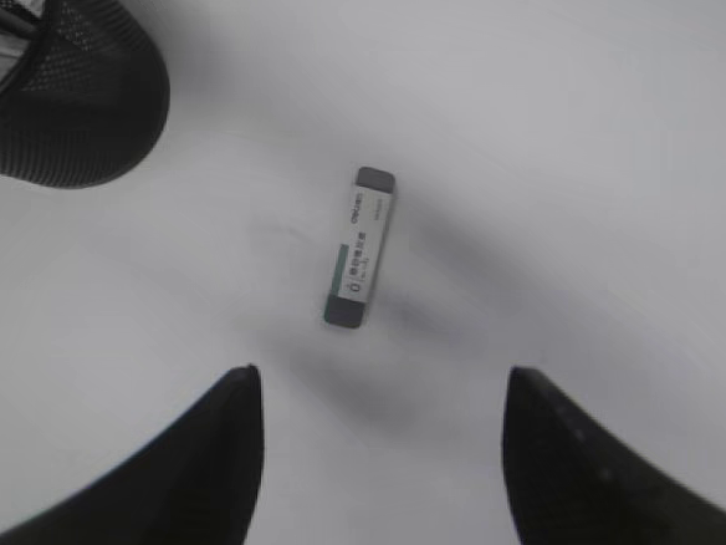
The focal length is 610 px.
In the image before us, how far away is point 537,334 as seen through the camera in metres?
0.25

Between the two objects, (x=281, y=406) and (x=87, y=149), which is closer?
(x=87, y=149)

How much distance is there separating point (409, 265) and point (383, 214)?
0.080 feet

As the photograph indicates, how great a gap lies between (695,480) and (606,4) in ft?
0.66

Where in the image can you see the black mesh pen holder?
(59,83)

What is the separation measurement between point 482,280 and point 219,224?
4.31 inches

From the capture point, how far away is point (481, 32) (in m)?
0.25

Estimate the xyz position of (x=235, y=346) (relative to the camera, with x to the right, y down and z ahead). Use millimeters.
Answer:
(-51, 29, 246)

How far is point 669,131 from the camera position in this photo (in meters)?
0.26

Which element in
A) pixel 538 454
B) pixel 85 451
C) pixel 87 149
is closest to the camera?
pixel 538 454

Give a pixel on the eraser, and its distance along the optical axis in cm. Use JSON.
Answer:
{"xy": [359, 245], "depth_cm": 24.0}

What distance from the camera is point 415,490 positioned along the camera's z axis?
24.8cm

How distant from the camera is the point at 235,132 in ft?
0.81

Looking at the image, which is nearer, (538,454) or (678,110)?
(538,454)

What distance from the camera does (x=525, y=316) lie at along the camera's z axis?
251 mm

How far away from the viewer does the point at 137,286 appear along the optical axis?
24.5cm

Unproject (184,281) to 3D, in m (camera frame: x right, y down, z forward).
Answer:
(-0.071, 0.004, 0.246)

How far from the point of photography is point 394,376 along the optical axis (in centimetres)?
24.8

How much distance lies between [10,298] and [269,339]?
0.10m
